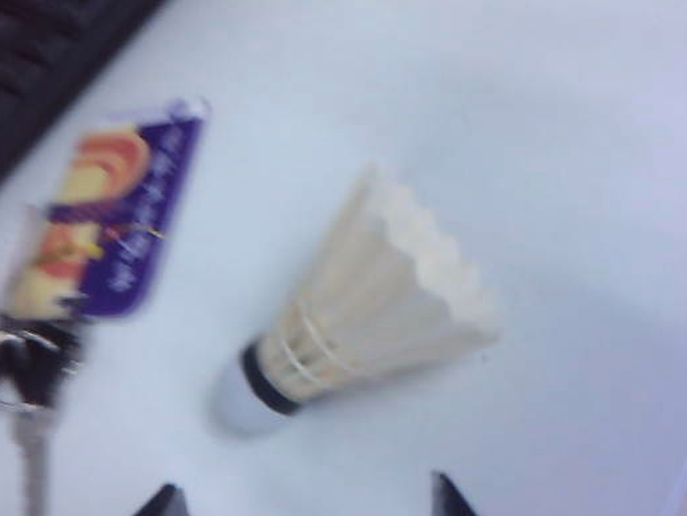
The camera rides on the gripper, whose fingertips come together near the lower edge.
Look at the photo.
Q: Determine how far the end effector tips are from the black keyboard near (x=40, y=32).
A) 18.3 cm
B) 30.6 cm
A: B)
